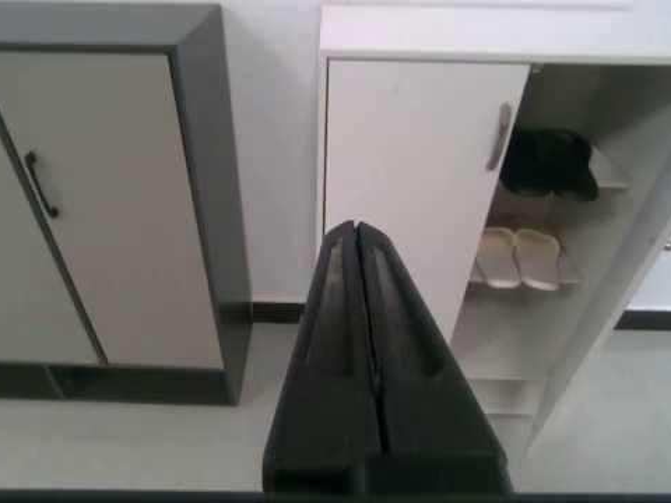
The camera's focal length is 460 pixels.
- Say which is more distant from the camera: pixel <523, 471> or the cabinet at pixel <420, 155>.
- pixel <523, 471>
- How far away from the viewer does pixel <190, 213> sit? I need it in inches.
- 27.0 inches
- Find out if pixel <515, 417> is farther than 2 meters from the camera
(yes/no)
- no
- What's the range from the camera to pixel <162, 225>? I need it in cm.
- 69.9 centimeters
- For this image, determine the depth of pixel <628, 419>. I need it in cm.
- 102.4 centimeters
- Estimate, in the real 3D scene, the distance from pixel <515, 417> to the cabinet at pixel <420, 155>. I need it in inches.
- 27.2 inches
